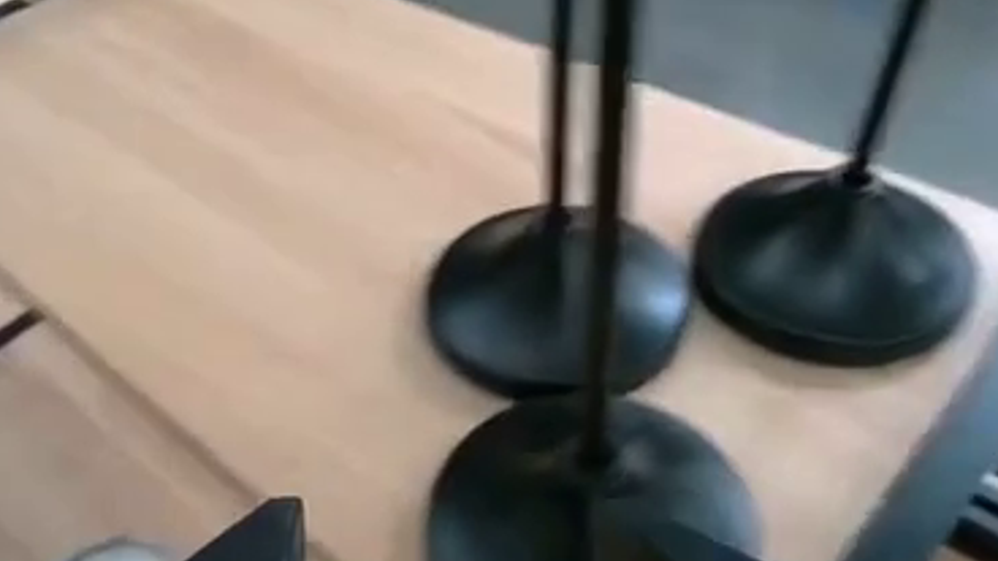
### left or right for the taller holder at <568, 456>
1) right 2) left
1)

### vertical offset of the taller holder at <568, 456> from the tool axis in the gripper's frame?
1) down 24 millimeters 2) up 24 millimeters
1)

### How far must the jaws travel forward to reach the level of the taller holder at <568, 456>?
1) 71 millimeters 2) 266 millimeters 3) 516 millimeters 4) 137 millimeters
1)

